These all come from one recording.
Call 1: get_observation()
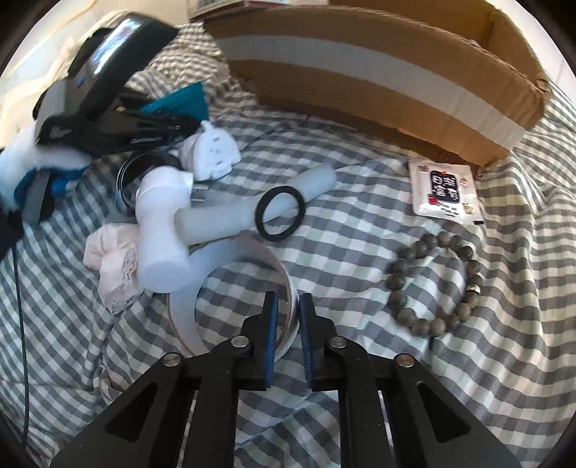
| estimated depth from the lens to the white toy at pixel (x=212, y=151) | 17.6 centimeters |
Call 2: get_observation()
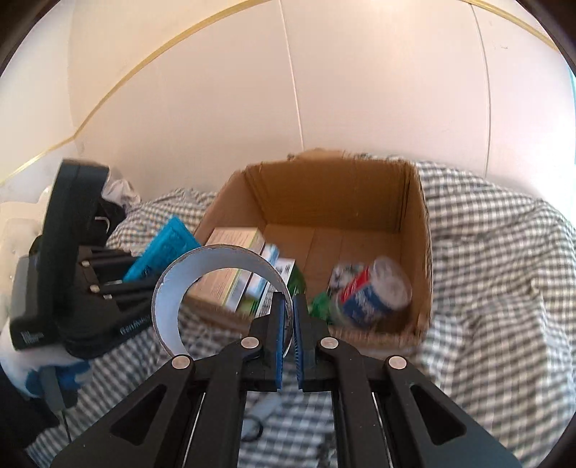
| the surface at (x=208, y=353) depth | 29.2 centimeters |
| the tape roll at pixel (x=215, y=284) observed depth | 23.6 centimeters |
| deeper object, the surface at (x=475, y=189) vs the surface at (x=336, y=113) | The surface at (x=336, y=113) |
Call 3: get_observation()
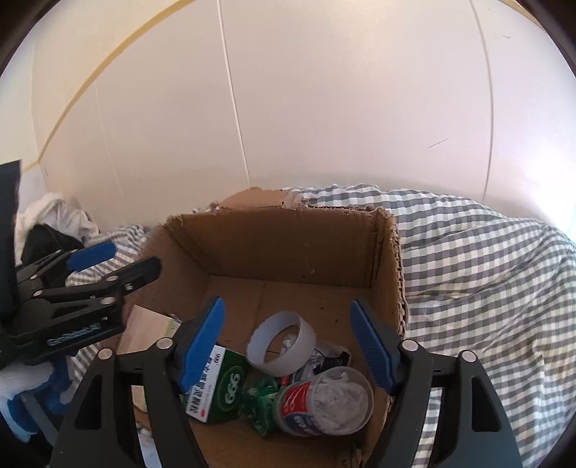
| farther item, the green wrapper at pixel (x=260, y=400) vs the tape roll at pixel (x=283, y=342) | The tape roll |
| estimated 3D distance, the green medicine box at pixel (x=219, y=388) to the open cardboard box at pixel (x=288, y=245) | 17.4 centimeters |
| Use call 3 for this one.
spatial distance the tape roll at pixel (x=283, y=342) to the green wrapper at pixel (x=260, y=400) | 9.0 centimeters |
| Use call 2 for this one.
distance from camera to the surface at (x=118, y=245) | 53.0 centimeters |
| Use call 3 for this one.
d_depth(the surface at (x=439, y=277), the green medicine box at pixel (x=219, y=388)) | 3.0 centimeters |
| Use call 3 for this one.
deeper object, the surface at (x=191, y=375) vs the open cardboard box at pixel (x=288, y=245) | The open cardboard box at pixel (x=288, y=245) |
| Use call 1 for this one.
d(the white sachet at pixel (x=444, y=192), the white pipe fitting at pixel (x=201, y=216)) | 18.2 centimeters |
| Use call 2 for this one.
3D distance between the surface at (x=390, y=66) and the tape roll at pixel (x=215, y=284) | 45.1 centimeters |
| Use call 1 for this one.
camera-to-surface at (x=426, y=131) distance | 14.0 centimeters |
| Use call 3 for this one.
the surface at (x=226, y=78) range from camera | 26.2 centimeters |
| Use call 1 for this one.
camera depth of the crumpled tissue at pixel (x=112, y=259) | 13.1 centimeters |
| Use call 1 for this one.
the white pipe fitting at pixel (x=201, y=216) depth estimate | 13.0 centimeters |
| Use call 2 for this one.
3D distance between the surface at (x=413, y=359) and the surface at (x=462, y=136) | 39.9 centimeters |
